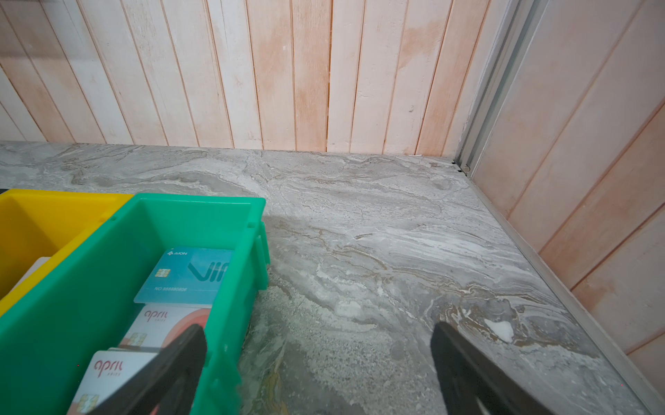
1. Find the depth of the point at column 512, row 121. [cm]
approx. 37.4 cm
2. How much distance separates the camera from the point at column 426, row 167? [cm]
approx. 41.4 cm
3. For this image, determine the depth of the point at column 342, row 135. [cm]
approx. 47.7 cm
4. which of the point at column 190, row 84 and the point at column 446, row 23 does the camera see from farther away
the point at column 190, row 84
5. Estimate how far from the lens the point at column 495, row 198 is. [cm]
approx. 41.2 cm
